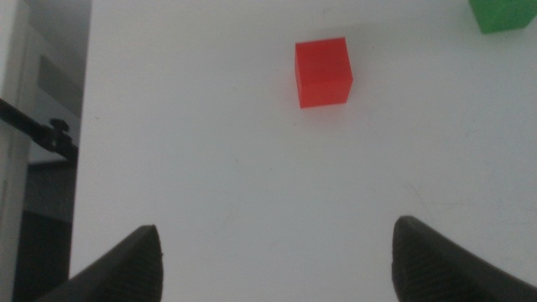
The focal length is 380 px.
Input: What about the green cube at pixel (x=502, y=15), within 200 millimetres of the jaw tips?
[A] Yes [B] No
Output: B
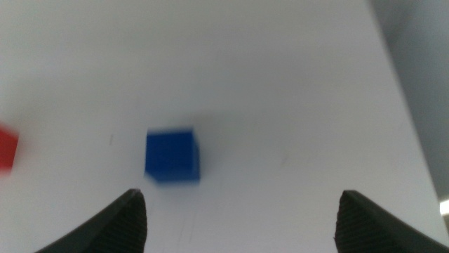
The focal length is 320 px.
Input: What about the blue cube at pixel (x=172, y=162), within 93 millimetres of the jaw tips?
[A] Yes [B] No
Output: B
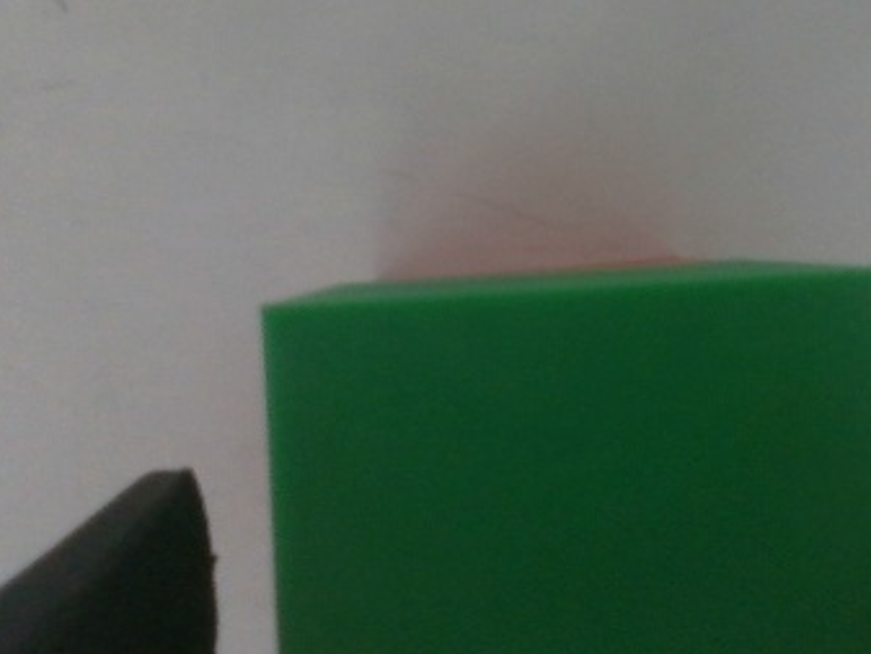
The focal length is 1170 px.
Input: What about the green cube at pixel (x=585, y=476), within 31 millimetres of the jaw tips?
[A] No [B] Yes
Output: B
